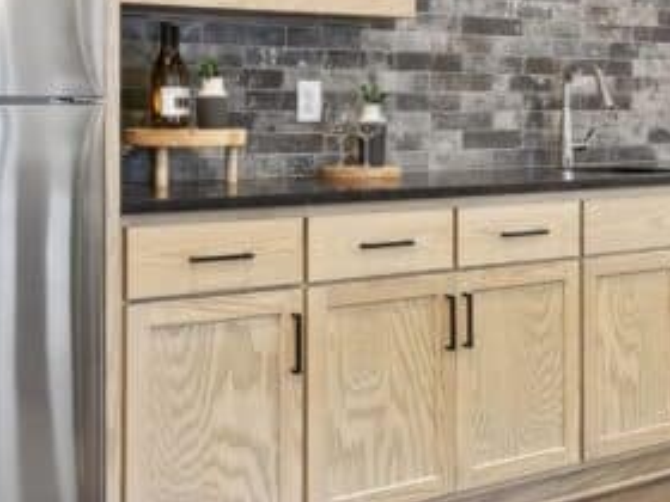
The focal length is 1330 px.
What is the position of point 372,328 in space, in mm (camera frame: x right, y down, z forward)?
(93, 186, 3258)

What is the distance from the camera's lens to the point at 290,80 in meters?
3.81

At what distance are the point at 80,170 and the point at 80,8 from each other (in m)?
0.33

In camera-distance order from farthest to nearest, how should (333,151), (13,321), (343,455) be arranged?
1. (333,151)
2. (343,455)
3. (13,321)

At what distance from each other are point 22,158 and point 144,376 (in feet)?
1.82

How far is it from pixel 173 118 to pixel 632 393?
4.94 feet

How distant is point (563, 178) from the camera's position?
362 cm

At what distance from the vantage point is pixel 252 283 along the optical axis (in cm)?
308

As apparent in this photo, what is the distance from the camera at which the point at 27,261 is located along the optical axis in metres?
2.71

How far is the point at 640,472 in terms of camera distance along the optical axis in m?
3.90

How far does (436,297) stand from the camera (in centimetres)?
336

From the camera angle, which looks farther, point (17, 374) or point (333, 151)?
point (333, 151)

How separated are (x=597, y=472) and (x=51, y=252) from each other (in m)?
1.79

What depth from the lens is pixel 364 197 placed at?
3208mm

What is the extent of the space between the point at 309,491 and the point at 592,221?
1074 millimetres

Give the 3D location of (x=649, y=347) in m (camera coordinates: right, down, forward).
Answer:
(0.91, 0.28, 3.79)

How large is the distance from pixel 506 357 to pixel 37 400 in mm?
1263

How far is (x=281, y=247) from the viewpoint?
3.10 meters

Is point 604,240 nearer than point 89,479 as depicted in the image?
No

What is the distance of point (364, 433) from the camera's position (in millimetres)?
3267

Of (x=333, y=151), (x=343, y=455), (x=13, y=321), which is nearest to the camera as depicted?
(x=13, y=321)

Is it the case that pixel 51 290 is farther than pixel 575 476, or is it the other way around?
pixel 575 476

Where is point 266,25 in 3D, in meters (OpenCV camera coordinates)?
(-0.19, -0.64, 3.75)
